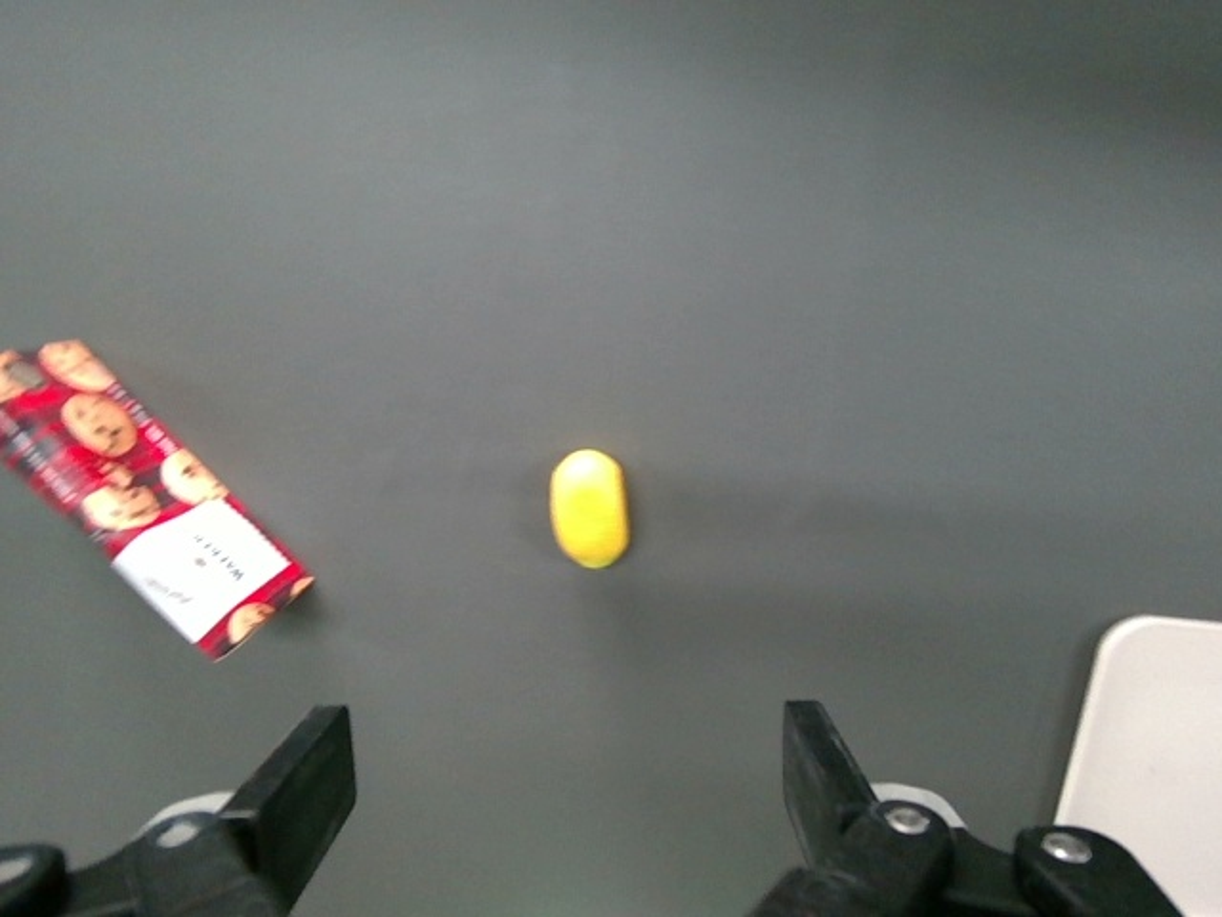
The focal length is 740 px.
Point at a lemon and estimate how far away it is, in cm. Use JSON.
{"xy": [590, 507], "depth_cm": 51.0}
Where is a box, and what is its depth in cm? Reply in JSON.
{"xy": [153, 501], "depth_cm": 50.3}
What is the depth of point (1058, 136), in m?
0.488
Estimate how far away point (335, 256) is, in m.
0.513
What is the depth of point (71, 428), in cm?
48.7
